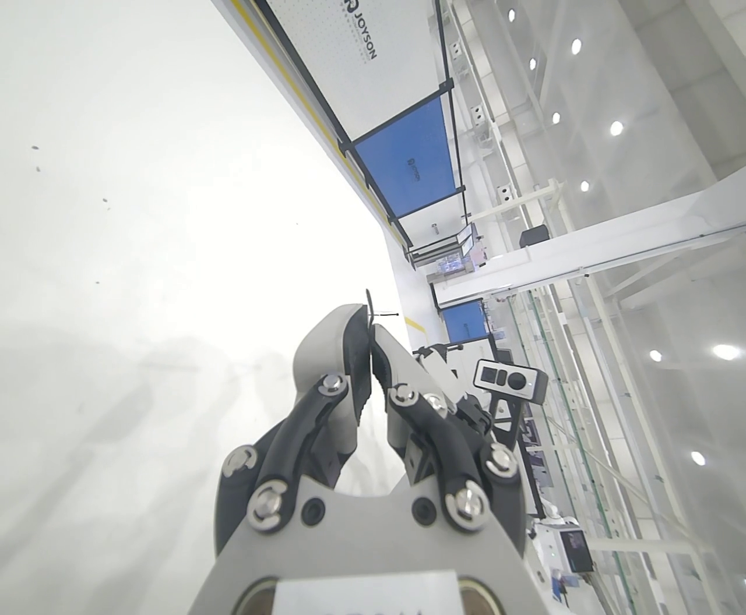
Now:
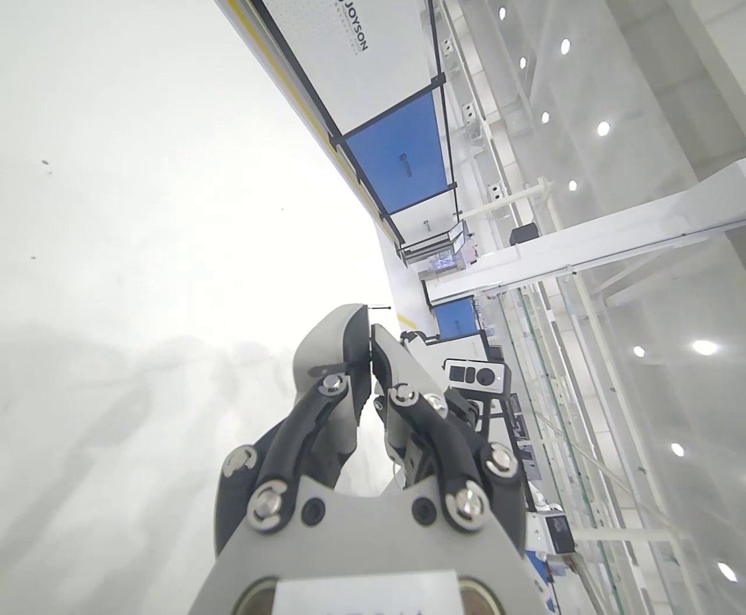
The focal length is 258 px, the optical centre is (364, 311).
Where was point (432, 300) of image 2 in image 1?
[440, 303]
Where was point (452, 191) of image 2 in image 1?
[461, 194]
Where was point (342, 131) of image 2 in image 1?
[351, 138]
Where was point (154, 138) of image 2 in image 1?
[185, 165]
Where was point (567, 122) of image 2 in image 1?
[579, 122]
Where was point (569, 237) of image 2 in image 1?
[581, 238]
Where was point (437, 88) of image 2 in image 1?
[445, 93]
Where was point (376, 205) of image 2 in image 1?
[385, 209]
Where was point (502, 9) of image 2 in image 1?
[511, 11]
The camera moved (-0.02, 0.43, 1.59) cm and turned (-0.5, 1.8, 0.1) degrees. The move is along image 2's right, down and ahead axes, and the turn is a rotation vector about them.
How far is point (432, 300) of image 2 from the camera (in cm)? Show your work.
In image 1: (440, 303)
Lens distortion: small
Without the rotation = (440, 303) rotated by (0.5, -1.8, -0.1) degrees = (431, 301)
Shift in x = 431 - 432 = -1 px, too small to triangulate
Estimated depth ~ 342.7 cm
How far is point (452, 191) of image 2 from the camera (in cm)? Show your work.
In image 1: (461, 194)
Lens distortion: small
Without the rotation = (461, 194) rotated by (0.5, -1.8, -0.1) degrees = (452, 192)
Shift in y = 192 - 191 = 1 px, too small to triangulate
Estimated depth ~ 238.4 cm
